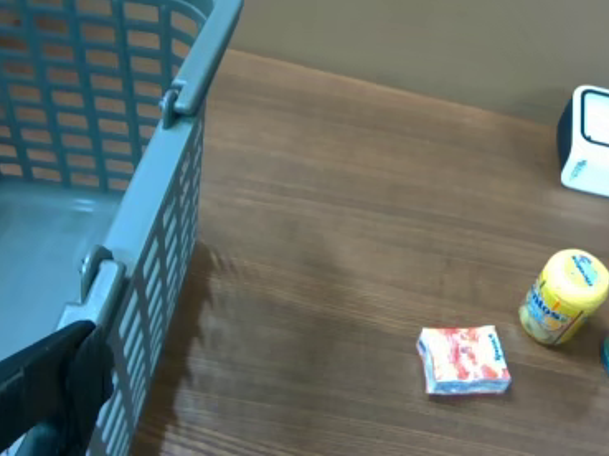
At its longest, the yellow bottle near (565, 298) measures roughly 10 cm.
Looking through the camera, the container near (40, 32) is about 41 cm away.
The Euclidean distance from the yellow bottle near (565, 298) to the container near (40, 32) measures 48 cm.
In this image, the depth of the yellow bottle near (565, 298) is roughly 47 cm.
